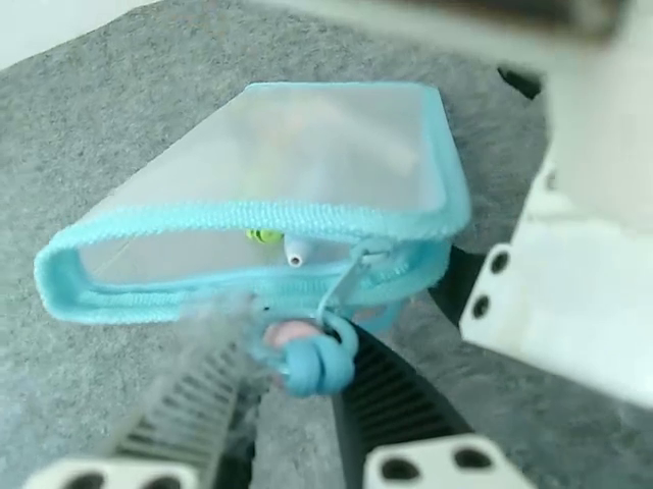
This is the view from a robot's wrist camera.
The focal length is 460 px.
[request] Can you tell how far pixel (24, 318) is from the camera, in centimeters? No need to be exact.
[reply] 29 cm.
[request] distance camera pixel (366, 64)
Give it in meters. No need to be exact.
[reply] 0.28 m.
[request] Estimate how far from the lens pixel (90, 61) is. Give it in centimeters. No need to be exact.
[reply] 34 cm.
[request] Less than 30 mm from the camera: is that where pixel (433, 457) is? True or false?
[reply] False.
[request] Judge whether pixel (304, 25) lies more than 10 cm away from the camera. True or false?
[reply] True.
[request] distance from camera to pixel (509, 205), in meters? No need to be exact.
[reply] 0.24 m.
